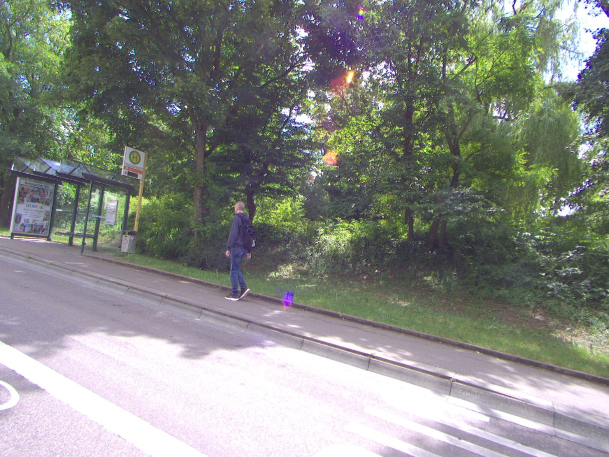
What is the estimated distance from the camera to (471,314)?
9.72 meters

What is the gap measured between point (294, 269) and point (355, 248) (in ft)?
8.75

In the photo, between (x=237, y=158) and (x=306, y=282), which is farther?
(x=237, y=158)

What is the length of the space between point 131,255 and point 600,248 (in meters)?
13.8

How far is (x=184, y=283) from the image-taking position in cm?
903

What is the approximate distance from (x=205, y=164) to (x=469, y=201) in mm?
8309

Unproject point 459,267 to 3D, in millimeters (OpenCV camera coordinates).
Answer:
(5078, 1246, 12725)

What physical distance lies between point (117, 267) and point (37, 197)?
724 cm

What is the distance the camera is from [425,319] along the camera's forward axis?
318 inches

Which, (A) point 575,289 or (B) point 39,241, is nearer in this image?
(A) point 575,289

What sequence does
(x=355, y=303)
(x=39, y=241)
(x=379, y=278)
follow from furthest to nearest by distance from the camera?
(x=39, y=241) > (x=379, y=278) > (x=355, y=303)

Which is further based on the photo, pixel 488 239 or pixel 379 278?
pixel 379 278

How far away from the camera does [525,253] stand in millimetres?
12304

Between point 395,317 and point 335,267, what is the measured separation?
5.76 m

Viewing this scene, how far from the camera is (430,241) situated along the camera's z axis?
45.9 feet

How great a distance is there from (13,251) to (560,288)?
14428mm

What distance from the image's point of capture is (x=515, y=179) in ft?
41.6

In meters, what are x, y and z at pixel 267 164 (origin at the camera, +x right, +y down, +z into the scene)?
(-1.44, -2.40, 14.89)

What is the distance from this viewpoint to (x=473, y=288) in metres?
11.3

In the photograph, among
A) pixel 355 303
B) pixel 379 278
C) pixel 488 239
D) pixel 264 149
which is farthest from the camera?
pixel 264 149

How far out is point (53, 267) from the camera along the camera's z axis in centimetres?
879

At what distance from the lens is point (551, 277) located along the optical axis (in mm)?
10683

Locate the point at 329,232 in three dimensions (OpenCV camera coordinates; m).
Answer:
(1.14, 0.18, 17.73)
